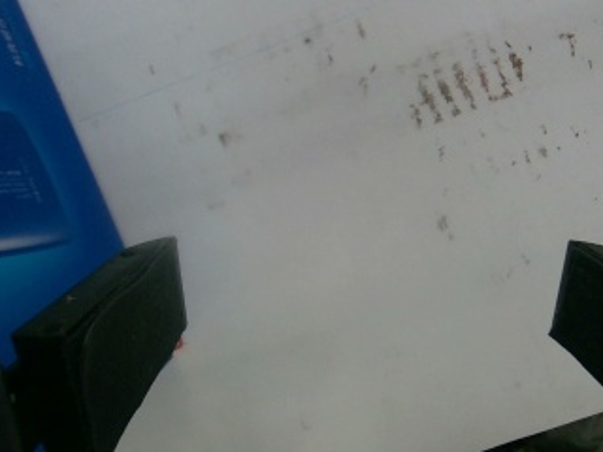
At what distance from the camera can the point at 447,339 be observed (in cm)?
26.4

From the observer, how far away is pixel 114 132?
256mm

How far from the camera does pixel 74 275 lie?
213 millimetres

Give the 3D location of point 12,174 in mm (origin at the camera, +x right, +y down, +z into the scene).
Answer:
(-131, -23, 193)

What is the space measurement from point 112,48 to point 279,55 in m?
0.099

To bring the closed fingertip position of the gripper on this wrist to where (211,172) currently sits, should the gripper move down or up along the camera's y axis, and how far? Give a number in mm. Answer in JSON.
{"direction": "up", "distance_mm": 41}

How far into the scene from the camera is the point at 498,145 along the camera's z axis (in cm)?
24.4

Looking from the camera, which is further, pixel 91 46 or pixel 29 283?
pixel 91 46

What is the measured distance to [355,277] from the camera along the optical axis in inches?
10.29

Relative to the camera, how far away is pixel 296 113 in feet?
0.813

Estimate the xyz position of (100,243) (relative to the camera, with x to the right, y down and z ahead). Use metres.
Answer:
(-0.115, 0.010, 0.241)

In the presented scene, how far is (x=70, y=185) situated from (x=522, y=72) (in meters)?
0.268

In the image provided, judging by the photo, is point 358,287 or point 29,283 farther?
point 358,287

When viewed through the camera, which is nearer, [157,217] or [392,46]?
[392,46]

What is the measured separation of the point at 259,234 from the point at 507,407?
0.205m

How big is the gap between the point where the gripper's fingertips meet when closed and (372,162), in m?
0.147

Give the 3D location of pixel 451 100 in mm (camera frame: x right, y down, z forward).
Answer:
(91, -76, 241)

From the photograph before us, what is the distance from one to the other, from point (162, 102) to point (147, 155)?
0.033 metres

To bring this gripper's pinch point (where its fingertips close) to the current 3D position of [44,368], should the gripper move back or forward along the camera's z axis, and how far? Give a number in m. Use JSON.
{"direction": "back", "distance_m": 0.051}

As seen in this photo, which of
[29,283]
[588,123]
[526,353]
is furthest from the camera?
[526,353]

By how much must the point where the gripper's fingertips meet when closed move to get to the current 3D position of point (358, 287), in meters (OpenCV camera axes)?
(0.021, 0.032, 0.150)

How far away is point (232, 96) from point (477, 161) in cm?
15.4

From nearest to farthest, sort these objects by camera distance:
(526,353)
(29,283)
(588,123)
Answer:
1. (29,283)
2. (588,123)
3. (526,353)

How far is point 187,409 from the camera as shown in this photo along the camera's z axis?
28.2 centimetres

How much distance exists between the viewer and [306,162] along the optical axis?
25.2 cm

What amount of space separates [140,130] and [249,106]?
0.069 m

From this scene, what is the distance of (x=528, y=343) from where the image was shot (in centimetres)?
26.2
